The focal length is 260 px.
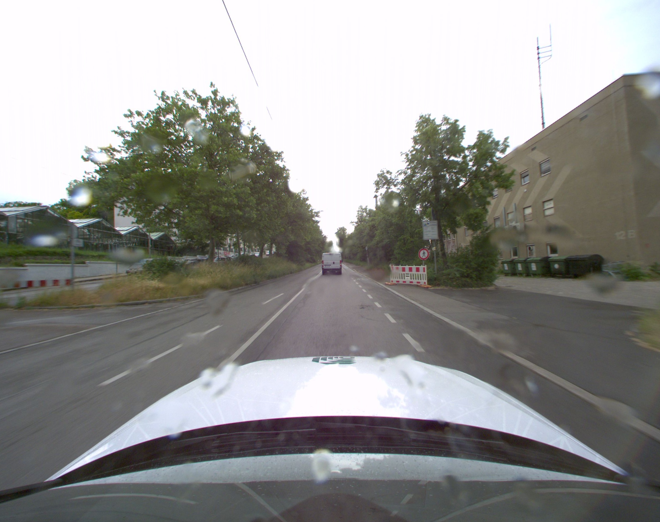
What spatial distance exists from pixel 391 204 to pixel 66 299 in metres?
22.0

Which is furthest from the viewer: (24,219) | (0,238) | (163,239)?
(163,239)

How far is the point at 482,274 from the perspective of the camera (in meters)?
13.5

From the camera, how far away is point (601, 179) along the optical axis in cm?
1525

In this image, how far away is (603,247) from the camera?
1545 cm

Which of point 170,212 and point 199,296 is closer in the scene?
point 199,296

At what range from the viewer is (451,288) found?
40.0 feet

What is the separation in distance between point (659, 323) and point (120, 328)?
11081 mm

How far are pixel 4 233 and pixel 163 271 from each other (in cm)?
2075

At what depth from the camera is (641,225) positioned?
1354cm

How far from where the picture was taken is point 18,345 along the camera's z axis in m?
5.46

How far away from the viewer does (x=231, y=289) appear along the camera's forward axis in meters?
14.4

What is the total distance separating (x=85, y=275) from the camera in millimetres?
23463

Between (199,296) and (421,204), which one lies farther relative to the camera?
(421,204)

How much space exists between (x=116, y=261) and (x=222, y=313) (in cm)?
2776

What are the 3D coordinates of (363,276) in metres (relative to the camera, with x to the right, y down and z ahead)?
(2.78, 1.26, 21.68)

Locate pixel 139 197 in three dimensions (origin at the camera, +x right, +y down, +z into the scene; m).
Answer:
(-12.22, -4.01, 16.63)

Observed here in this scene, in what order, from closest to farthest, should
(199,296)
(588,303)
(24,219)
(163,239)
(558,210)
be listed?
(588,303) → (199,296) → (558,210) → (24,219) → (163,239)

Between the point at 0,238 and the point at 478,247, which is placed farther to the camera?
the point at 0,238

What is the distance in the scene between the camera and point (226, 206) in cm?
1647

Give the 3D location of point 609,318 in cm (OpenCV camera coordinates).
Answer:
(605, 123, 570)

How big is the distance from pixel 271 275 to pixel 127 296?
39.9 feet

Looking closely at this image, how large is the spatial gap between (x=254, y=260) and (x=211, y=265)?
5.63m
